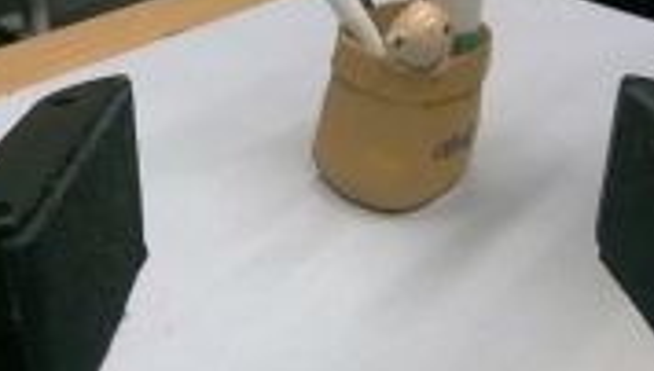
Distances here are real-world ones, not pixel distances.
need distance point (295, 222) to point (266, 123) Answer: approx. 0.094 metres
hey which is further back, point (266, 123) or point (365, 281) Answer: point (266, 123)
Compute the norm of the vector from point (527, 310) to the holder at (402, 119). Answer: approx. 0.098 metres
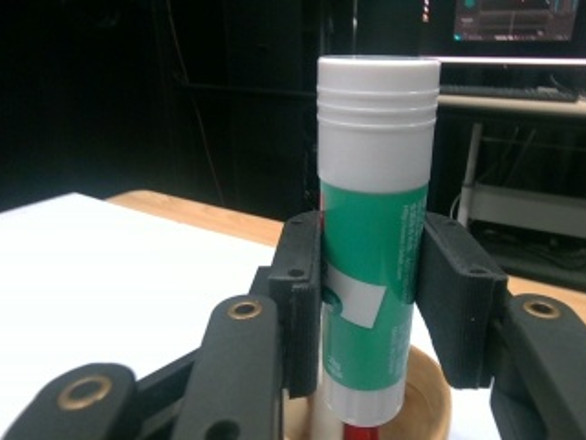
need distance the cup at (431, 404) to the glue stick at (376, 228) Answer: approx. 0.104 metres
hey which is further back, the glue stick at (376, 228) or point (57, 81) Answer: point (57, 81)
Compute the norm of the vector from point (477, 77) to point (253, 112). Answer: approx. 0.843 metres
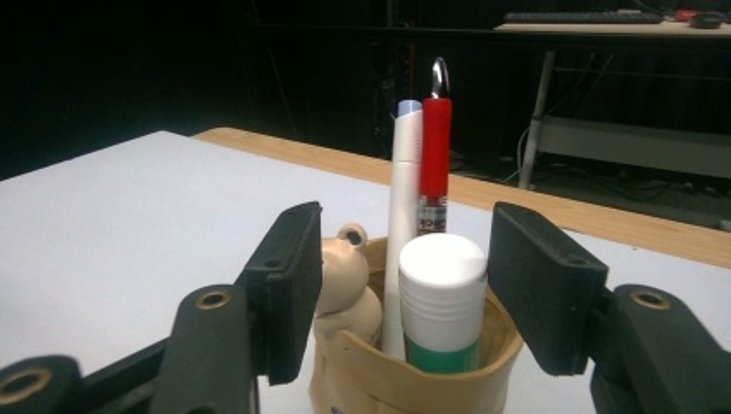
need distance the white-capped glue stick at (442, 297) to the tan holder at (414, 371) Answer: approx. 0.033 metres
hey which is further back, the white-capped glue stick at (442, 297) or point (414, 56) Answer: point (414, 56)
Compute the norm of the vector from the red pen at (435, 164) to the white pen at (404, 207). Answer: approx. 0.023 metres
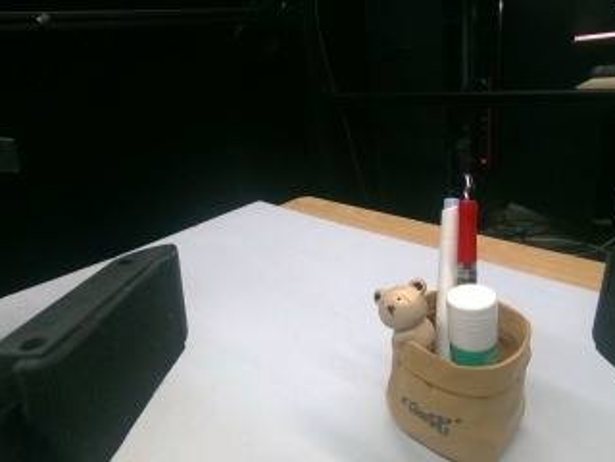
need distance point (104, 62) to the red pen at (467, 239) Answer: approx. 1.161 metres
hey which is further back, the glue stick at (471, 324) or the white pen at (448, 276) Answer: the white pen
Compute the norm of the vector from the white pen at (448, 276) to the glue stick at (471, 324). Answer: approx. 0.057 metres
